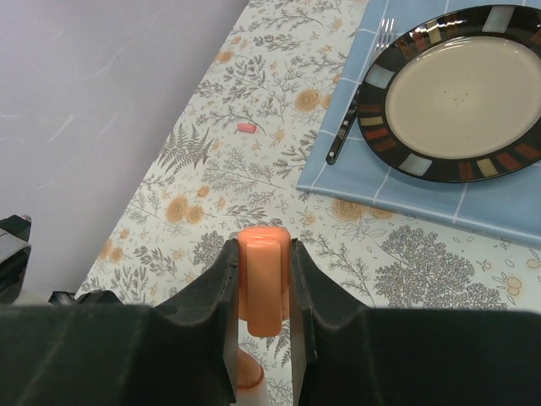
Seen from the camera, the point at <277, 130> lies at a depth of 49.5 centimetres.
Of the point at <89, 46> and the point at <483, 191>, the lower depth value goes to the point at <483, 191>.
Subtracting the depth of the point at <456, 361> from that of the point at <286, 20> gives 54.2 centimetres.
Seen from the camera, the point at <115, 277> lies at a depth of 54.8 centimetres.
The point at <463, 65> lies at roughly 38.1 centimetres from the camera.
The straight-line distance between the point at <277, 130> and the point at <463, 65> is 24.7 centimetres.
